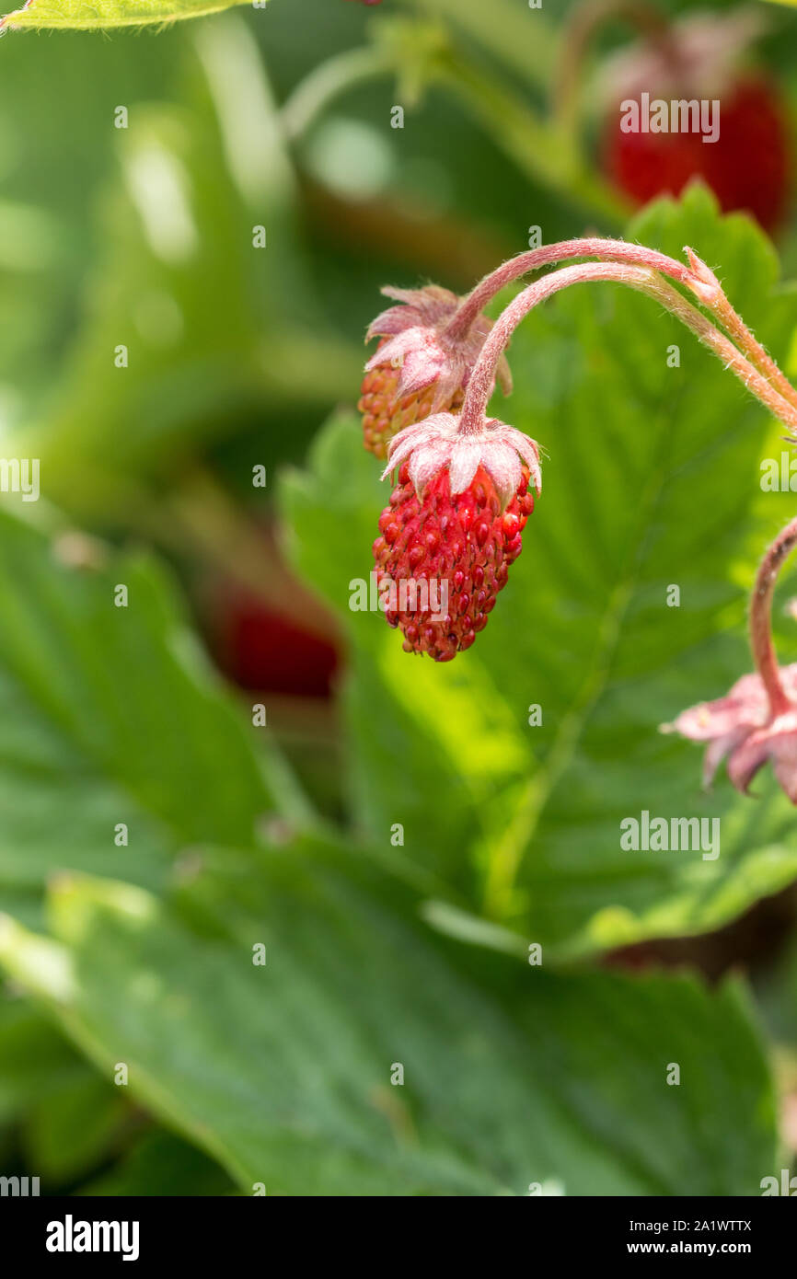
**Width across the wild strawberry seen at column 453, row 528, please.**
1.0 cm

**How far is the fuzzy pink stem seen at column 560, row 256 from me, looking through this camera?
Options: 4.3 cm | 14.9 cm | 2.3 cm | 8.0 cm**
14.9 cm

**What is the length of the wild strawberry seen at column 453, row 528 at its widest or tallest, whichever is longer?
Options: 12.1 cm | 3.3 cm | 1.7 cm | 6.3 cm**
1.7 cm

